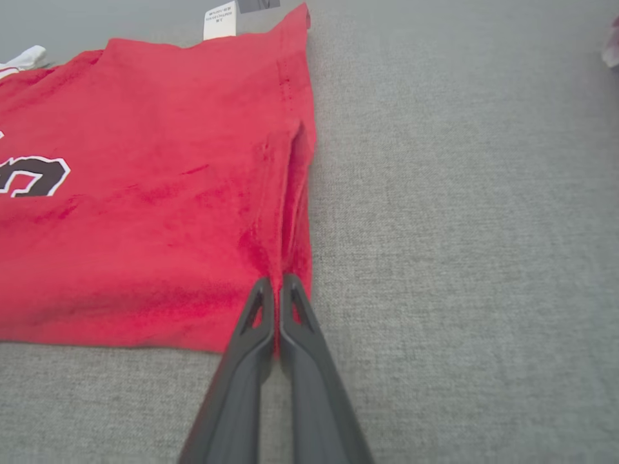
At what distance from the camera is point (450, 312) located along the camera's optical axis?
4.49 inches

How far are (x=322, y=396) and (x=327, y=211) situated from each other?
0.293ft

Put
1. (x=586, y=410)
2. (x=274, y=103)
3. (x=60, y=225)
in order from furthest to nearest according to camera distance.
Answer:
(x=274, y=103)
(x=60, y=225)
(x=586, y=410)

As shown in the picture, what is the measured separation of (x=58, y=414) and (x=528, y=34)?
30.6cm

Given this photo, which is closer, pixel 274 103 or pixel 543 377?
pixel 543 377

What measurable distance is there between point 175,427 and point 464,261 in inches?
4.68

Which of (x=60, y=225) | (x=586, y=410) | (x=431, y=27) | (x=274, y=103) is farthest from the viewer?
(x=431, y=27)

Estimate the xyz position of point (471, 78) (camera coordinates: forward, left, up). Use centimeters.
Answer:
(18.4, -8.5, 8.2)

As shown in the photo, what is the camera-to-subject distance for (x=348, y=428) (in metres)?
0.06

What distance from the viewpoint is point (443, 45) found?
205mm

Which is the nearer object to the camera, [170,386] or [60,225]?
[170,386]

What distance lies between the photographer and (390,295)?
0.389 ft

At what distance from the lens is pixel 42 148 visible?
0.18 meters

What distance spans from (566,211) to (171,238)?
0.527 feet

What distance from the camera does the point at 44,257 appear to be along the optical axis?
5.16 inches

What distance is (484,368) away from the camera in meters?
0.10

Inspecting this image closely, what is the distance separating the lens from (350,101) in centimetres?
18.0

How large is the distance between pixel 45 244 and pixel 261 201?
10.6cm

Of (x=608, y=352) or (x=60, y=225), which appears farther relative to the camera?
(x=60, y=225)

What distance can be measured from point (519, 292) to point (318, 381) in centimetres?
8.9

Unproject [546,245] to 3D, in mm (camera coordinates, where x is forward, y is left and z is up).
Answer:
(126, -87, -5)

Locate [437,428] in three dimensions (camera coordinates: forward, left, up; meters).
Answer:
(0.095, -0.039, -0.059)

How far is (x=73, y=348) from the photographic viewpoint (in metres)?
0.11
